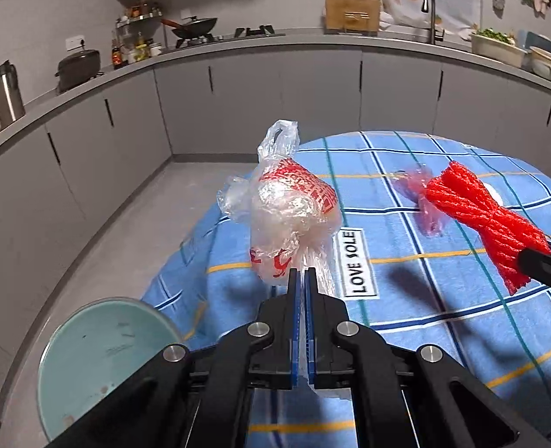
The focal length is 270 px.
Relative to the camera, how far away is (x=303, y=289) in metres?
0.12

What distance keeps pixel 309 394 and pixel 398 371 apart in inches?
4.99

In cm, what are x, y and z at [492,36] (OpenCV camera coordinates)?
(122.1, -107.4, 86.9)

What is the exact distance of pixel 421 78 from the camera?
42.87 inches

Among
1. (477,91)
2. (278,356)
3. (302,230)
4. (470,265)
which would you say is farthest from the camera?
(477,91)

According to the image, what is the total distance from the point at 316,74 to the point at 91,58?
4.277ft

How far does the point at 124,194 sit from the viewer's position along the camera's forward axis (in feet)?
4.57

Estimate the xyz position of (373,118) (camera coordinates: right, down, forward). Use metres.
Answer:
(0.524, -0.576, 1.317)

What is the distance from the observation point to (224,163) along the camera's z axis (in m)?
1.76

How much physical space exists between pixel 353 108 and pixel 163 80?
1188mm

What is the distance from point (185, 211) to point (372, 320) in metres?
1.33

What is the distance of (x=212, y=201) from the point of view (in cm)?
146.2

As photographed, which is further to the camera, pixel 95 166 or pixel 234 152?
pixel 234 152

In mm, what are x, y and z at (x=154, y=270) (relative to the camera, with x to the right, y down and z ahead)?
(-543, 209, 1113)

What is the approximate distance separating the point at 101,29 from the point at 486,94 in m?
2.63

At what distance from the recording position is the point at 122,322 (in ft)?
0.94

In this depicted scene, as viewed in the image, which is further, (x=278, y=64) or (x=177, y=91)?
(x=177, y=91)

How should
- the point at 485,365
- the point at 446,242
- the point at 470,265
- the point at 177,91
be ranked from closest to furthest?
1. the point at 485,365
2. the point at 470,265
3. the point at 446,242
4. the point at 177,91

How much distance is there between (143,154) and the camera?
1506 millimetres

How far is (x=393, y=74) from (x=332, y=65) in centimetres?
32.1

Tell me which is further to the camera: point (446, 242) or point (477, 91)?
point (477, 91)

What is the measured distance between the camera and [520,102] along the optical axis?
37.00 inches

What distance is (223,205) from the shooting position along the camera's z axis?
0.494 ft
